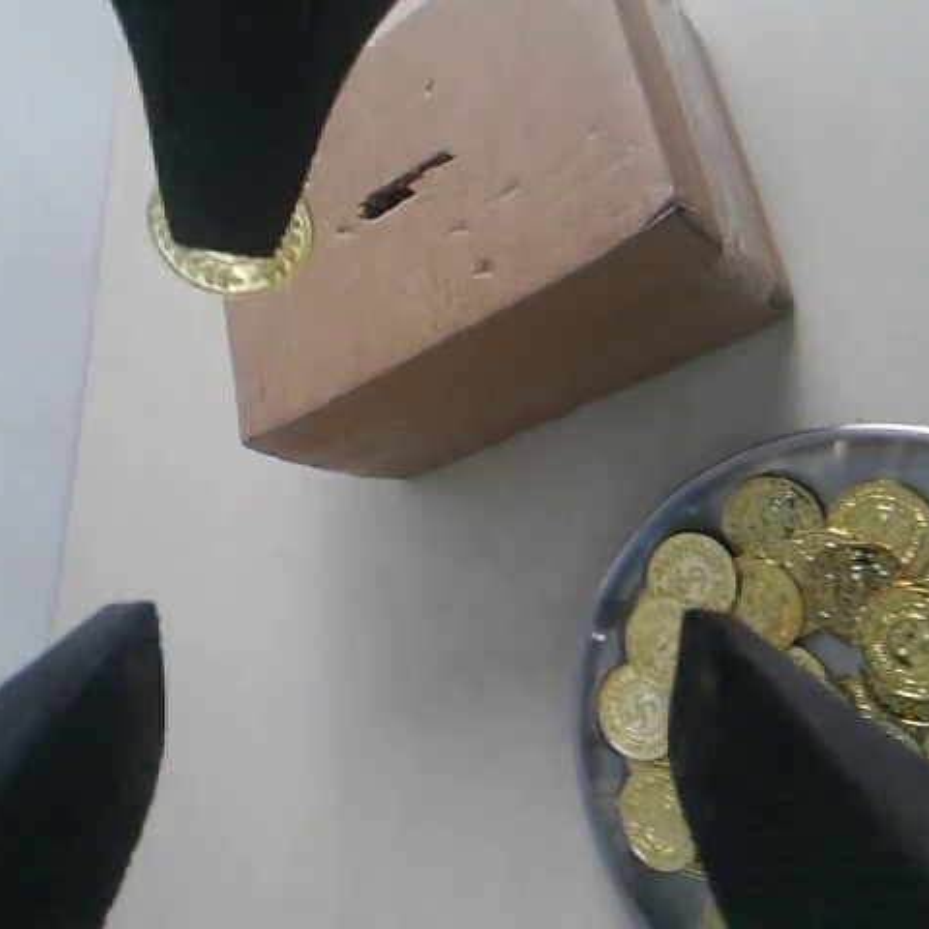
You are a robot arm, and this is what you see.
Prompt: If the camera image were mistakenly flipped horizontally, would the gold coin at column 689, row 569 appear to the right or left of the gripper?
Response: left

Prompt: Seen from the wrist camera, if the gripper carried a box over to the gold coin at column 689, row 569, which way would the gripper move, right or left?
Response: right

